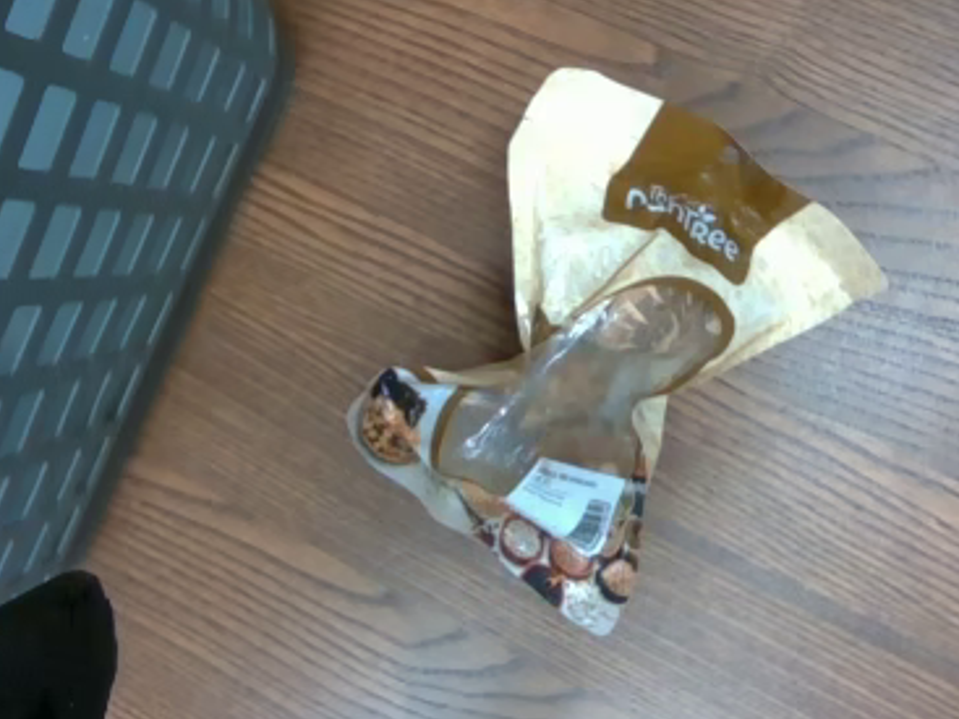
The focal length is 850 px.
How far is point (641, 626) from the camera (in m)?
0.39
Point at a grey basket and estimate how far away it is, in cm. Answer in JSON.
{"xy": [3, 69], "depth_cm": 23.8}
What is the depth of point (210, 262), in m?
0.42
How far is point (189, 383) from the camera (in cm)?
42.5
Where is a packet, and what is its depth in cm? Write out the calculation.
Position in the image: (683, 265)
Opposite edges: (451, 526), (740, 149)
Size in pixels = sqrt((740 - 451)^2 + (526 - 149)^2) = 475 px
Physical size ≈ 19.2 cm
Depth = focal length * physical size / size in pixels = 850 * 19.2 / 475 = 34.4 cm
